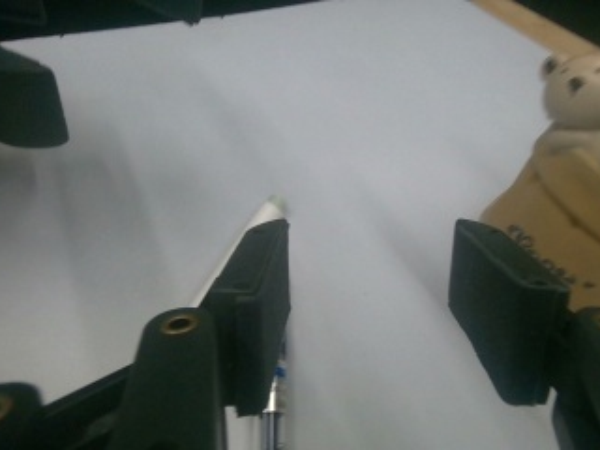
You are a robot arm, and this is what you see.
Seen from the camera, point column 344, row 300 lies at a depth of 183 millimetres.
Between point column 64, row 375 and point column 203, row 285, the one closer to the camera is point column 64, row 375.
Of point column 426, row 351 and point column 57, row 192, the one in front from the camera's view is point column 426, row 351.
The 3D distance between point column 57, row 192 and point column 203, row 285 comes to 104 millimetres.
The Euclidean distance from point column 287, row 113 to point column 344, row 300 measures 148 millimetres.
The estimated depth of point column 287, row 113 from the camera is 278 millimetres.
